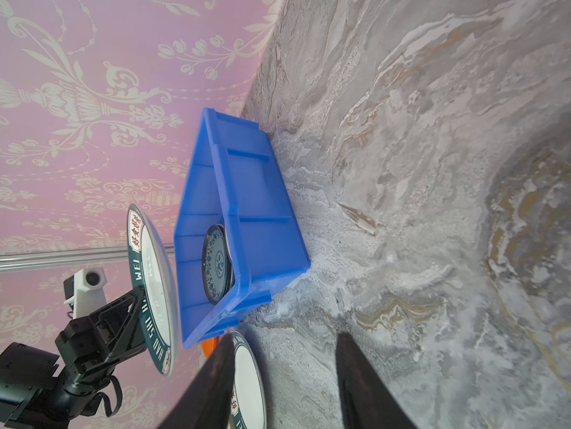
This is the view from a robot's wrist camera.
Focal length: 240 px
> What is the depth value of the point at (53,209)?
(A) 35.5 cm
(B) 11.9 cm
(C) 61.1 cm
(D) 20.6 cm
C
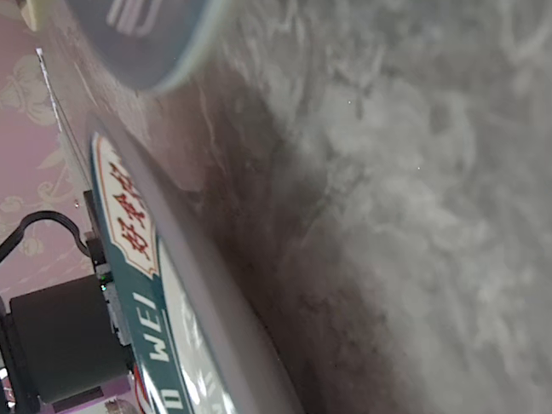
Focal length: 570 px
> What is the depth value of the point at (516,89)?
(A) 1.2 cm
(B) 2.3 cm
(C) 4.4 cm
C
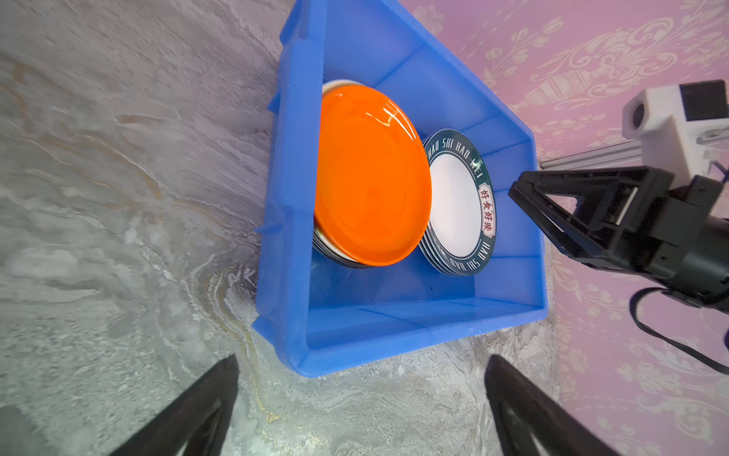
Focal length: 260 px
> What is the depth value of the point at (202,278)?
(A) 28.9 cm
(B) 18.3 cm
B
